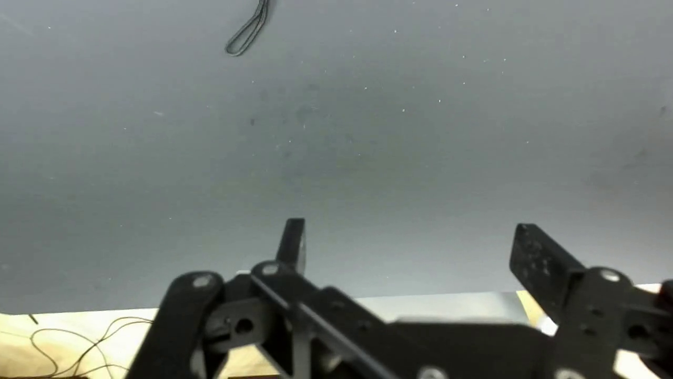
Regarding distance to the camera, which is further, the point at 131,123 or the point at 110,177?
the point at 110,177

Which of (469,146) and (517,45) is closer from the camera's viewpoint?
(517,45)

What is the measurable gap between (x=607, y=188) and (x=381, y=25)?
0.41m

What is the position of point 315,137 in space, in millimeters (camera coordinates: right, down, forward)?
(-31, -70, 507)

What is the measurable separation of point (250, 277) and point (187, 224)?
515 millimetres

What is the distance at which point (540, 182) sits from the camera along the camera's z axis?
0.55m

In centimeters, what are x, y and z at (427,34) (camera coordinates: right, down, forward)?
(10.0, -17.8, 43.8)

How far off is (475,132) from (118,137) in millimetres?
467

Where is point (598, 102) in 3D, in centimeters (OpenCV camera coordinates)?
(32.6, -11.2, 48.6)

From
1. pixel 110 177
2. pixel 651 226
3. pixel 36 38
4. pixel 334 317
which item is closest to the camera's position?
pixel 334 317

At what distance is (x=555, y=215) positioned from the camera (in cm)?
58.4

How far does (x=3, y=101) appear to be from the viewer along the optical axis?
0.47 meters

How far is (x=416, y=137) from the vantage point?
0.51 metres

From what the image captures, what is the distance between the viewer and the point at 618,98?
0.48 m

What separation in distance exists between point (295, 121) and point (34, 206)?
40.9cm

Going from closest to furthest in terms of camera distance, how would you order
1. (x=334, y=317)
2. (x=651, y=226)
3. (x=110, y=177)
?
(x=334, y=317)
(x=110, y=177)
(x=651, y=226)

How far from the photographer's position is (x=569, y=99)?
483 millimetres

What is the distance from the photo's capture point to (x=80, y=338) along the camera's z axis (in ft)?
5.47

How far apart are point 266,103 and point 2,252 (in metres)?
0.50

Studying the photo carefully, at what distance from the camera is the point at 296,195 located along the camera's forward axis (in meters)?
0.56

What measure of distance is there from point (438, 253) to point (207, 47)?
0.45 m

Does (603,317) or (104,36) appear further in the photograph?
(104,36)

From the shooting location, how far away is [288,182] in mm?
546
